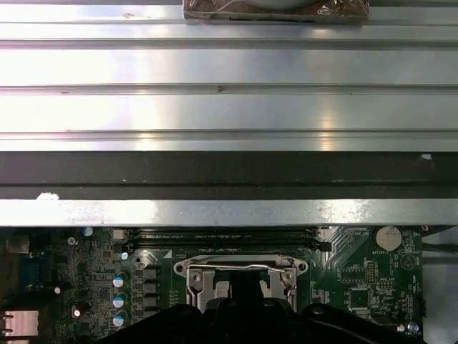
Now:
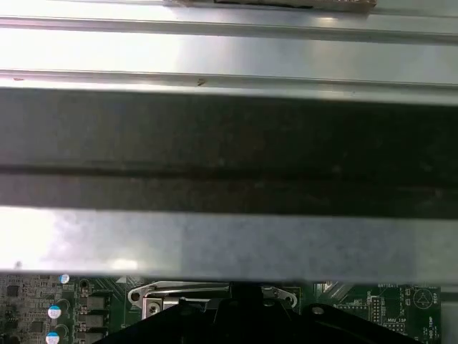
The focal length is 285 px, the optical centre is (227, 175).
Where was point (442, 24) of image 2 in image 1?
[425, 31]
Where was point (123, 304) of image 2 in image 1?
[170, 274]
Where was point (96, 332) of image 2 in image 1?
[152, 296]
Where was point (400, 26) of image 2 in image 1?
[389, 35]
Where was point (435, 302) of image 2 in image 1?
[418, 264]
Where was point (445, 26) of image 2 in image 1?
[427, 34]
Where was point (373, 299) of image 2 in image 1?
[369, 263]
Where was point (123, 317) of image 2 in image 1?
[170, 285]
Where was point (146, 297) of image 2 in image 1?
[188, 268]
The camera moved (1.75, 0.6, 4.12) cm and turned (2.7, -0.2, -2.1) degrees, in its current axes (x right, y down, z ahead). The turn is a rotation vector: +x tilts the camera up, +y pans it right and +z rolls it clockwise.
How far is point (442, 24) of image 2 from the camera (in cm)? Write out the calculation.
In image 1: (425, 31)
Lens distortion: small
With the camera's turn undone = (425, 31) rotated by (-2.7, 0.2, 2.1) degrees = (427, 54)
Disparity in y = 54 − 24 = 30 px
Pixels from centre = 54 − 175 = -121 px
Depth = (focal length × move down − pixels from centre × move ahead) ÷ disparity = (285 × 0.6 − (-121) × 4.12) ÷ 30 = (171 − (-498.52)) ÷ 30 = 669.52 ÷ 30 = 22.3 cm
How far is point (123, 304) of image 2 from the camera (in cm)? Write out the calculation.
In image 1: (170, 274)
Lens distortion: small
With the camera's turn undone = (170, 274) rotated by (-2.7, 0.2, 2.1) degrees = (166, 287)
Disparity in x = 166 − 123 = 43 px
Pixels from centre = 166 − 227 = -61 px
Depth = (focal length × move right − pixels from centre × move ahead) ÷ disparity = (285 × 1.75 − (-61) × 4.12) ÷ 43 = (498.75 − (-251.32)) ÷ 43 = 750.07 ÷ 43 = 17.4 cm
